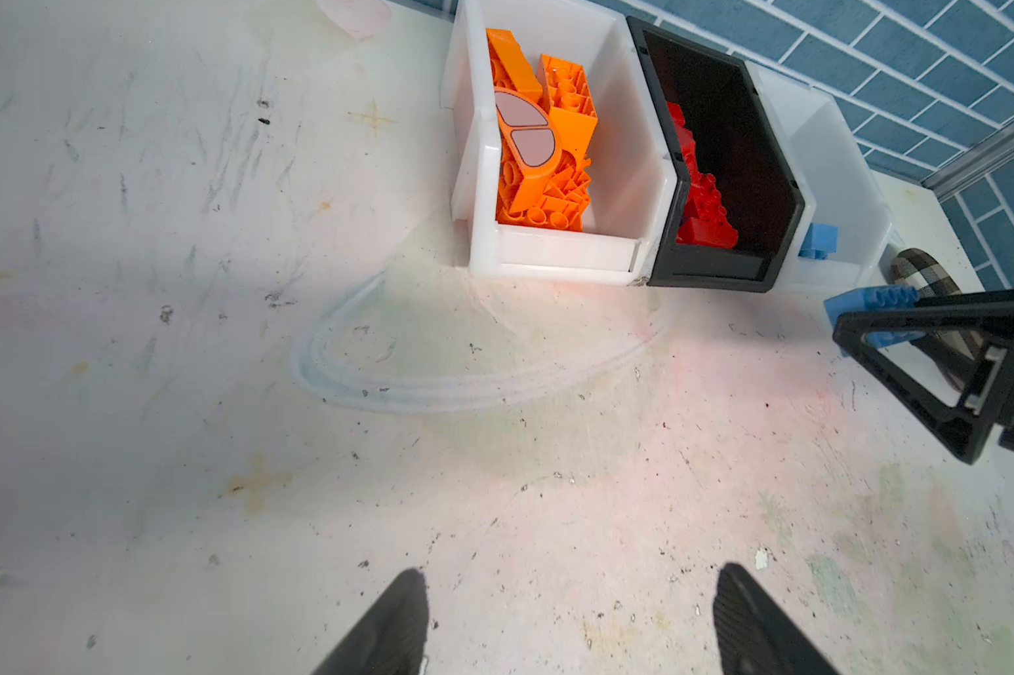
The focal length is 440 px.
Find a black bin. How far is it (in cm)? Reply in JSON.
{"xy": [696, 77], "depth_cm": 37.1}
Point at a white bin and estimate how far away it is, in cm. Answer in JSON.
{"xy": [561, 25], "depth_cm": 30.9}
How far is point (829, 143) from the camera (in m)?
0.420
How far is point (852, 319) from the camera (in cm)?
21.6
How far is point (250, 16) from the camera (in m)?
0.282
